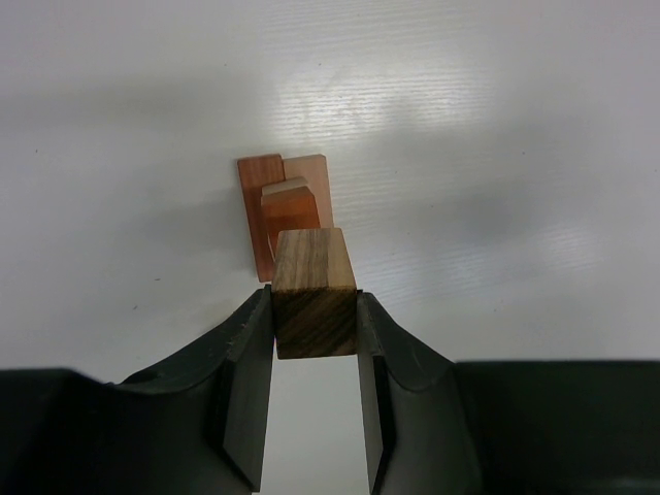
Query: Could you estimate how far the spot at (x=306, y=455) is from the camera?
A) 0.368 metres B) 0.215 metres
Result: A)
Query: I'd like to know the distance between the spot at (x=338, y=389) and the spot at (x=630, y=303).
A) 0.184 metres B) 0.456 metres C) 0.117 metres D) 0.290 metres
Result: D)
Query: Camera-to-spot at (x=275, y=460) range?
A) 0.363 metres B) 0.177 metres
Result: A)
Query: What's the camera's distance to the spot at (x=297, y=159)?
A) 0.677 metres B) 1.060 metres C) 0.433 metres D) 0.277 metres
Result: D)
